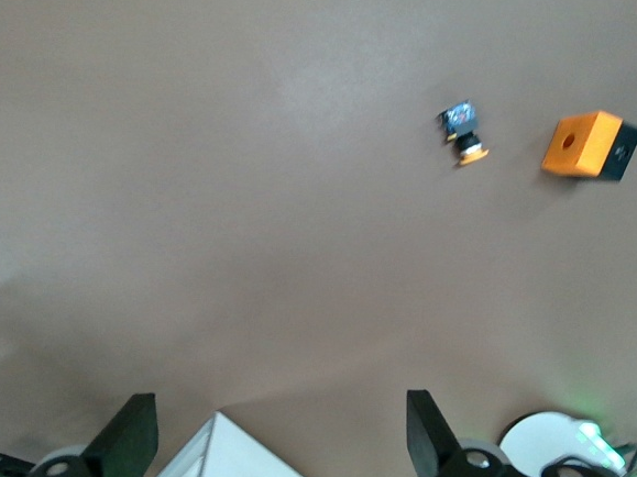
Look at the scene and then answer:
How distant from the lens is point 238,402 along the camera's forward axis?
2.028ft

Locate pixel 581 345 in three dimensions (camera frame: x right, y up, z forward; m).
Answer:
(0.408, -0.167, 0.662)

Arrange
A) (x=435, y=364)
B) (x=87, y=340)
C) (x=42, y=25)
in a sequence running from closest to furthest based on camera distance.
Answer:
(x=42, y=25), (x=87, y=340), (x=435, y=364)

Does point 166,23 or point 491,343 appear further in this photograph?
point 491,343

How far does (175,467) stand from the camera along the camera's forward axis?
579 mm

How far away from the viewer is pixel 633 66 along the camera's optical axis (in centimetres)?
60.3

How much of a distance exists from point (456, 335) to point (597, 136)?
12.78 inches

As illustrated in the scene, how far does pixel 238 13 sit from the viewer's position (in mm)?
541

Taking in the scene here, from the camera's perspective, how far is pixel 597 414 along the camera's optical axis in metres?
0.683

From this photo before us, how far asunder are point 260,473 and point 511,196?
1.702 feet

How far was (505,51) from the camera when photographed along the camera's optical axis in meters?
0.581

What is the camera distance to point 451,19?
1.865 ft

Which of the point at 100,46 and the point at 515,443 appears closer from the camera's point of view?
the point at 100,46

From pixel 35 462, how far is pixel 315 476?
0.412m

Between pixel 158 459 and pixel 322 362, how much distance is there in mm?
285

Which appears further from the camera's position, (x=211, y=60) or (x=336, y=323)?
(x=336, y=323)

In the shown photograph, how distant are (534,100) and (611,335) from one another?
383mm

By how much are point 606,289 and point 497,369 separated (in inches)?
8.08

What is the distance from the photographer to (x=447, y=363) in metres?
0.644

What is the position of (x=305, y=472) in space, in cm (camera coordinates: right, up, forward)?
(-2.1, -36.0, 64.6)

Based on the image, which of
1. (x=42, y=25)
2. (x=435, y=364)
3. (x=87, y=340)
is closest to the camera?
(x=42, y=25)

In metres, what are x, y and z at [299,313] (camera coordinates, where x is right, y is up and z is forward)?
(-0.027, -0.108, 0.608)

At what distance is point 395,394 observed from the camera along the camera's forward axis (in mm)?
643
